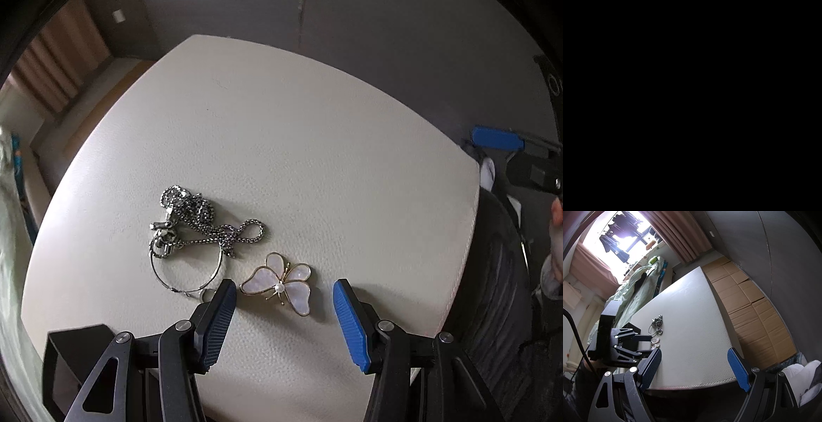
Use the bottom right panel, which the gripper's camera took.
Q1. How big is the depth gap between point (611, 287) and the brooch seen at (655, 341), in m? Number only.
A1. 1.268

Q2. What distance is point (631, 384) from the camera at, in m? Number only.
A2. 0.054

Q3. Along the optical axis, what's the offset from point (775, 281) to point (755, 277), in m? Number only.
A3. 0.254

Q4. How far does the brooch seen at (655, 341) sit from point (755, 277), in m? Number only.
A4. 0.804

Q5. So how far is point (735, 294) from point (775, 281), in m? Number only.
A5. 0.370

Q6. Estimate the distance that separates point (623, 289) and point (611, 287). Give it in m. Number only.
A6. 0.954

